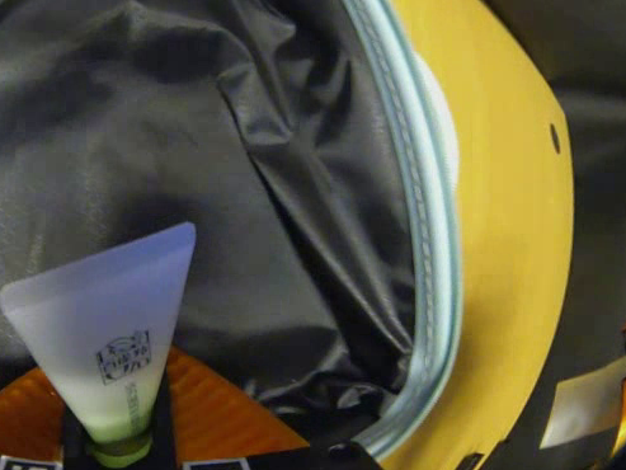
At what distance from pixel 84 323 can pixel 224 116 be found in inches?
5.41

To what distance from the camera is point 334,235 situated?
19.6 centimetres

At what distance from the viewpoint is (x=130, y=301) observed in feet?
0.23

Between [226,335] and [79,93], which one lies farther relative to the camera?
[226,335]

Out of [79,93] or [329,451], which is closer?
[329,451]

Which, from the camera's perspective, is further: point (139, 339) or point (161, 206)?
point (161, 206)

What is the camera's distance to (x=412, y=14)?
1.044 feet

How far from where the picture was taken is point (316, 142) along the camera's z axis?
7.56 inches

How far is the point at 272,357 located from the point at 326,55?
0.534ft

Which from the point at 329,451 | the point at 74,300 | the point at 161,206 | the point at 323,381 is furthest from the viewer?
the point at 323,381

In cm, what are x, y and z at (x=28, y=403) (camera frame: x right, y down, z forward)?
(-7.1, 5.7, 8.4)

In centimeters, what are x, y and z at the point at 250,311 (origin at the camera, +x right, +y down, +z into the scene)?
(-2.7, 4.0, 18.6)

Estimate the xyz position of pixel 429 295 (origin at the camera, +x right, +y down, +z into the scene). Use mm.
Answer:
(55, 30, 178)

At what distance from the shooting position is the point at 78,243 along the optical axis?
0.440ft

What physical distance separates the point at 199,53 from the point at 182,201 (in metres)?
0.08

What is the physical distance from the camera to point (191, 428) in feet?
0.30

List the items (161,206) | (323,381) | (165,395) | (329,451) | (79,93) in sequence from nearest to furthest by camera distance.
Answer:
1. (329,451)
2. (165,395)
3. (79,93)
4. (161,206)
5. (323,381)

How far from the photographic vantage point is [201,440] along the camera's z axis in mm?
87

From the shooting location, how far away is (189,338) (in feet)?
0.55

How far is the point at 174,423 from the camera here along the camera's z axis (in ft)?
0.30

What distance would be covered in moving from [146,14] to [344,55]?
9.3cm

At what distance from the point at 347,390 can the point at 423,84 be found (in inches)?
6.44

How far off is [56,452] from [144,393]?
0.03 meters
